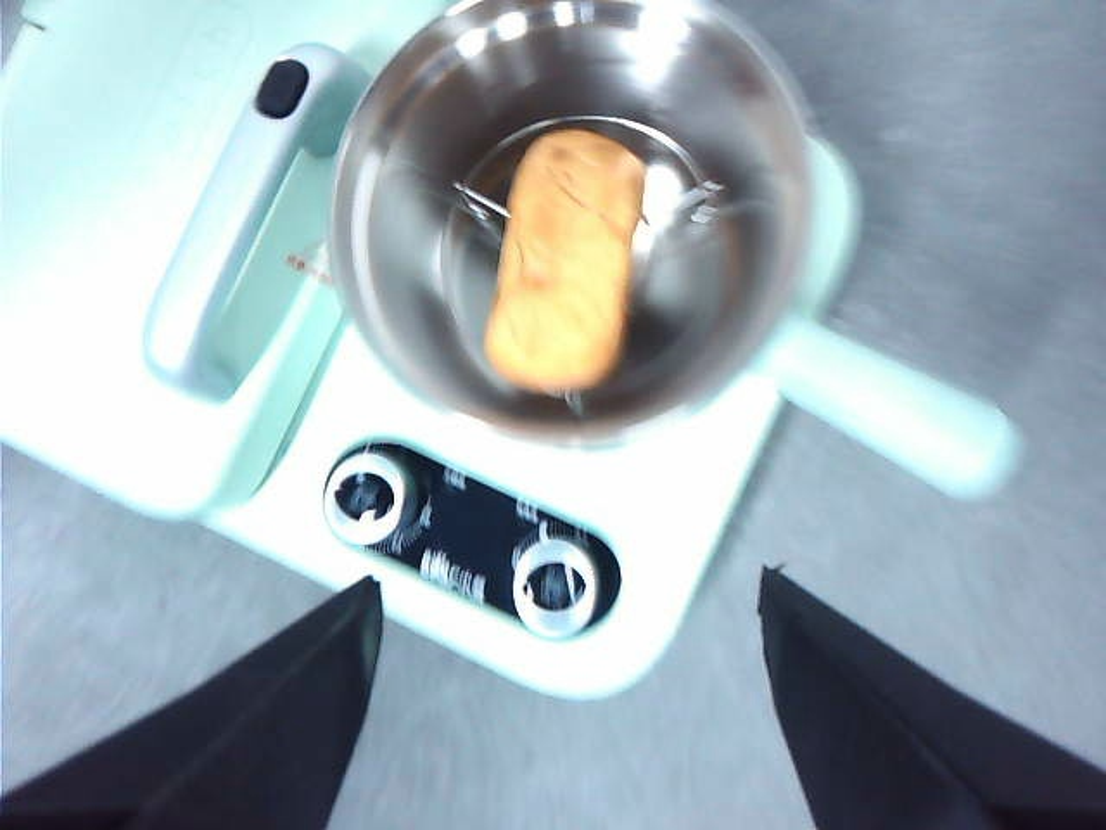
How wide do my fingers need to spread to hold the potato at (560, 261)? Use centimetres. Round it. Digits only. 4
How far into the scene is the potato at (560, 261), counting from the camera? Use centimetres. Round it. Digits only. 25
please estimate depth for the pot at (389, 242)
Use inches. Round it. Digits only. 10
